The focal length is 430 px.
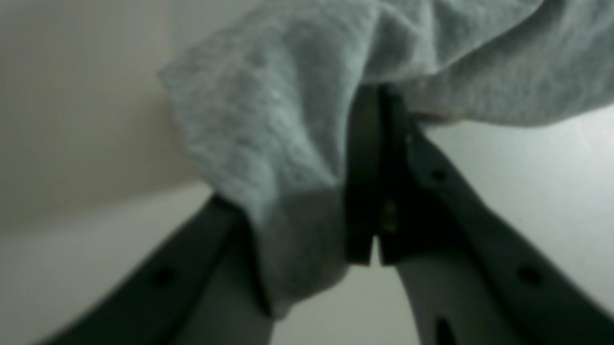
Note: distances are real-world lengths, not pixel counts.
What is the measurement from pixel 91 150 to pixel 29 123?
2.2 cm

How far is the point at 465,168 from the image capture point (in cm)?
18.1

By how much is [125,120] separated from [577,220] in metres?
0.196

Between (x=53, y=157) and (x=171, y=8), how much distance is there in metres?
0.067

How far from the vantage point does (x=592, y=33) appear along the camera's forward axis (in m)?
0.142

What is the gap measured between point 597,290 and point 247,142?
0.191 m

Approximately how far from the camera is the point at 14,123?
158 mm

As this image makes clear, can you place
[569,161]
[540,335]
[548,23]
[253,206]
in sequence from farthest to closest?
[569,161], [548,23], [253,206], [540,335]

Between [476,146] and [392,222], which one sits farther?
[476,146]

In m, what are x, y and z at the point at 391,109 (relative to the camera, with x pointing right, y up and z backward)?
(0.021, 0.016, -0.103)

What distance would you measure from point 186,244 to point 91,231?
105mm

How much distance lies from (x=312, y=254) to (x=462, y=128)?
0.363 ft

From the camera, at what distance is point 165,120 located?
6.47 inches

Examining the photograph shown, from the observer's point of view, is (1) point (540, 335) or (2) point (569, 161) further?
(2) point (569, 161)

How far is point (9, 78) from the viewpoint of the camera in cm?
15.6

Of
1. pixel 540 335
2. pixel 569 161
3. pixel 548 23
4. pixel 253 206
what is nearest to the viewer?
pixel 540 335

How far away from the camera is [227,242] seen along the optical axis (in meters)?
0.078

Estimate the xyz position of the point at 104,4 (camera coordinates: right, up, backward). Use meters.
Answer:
(-0.072, 0.061, -0.158)

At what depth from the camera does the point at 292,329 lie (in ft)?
0.584

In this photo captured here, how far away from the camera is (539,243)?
18.8 centimetres

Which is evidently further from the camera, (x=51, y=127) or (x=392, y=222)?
(x=51, y=127)

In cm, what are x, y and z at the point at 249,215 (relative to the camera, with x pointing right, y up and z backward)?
(-1.1, -0.8, -8.8)

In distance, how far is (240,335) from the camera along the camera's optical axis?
8.5 centimetres
